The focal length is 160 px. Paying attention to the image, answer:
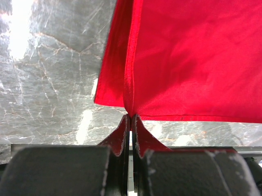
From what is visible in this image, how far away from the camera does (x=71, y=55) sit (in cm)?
14.4

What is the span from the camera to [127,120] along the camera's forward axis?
0.418ft

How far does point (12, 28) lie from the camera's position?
11.9cm

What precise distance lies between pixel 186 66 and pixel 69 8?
0.136 m

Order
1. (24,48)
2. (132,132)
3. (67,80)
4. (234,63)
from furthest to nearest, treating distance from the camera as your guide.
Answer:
(234,63), (67,80), (24,48), (132,132)

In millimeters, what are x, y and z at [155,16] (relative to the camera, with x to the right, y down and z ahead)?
(21, -76, 148)

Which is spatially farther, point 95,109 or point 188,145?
point 188,145

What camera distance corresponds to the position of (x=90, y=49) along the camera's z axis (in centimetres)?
14.7

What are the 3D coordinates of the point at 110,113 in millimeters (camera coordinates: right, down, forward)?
(-28, 19, 201)

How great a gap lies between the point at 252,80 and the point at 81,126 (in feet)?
0.873

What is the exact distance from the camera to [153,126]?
0.801 ft

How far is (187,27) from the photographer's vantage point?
0.543ft

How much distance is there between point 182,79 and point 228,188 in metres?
0.183

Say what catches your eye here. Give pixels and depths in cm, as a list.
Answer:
- napkin [188, 61]: 19.1 cm

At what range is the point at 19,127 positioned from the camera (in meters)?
0.169

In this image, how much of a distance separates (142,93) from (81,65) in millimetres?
77

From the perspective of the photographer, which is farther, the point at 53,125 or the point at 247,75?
the point at 247,75

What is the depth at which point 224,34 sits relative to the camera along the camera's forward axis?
18.5 cm
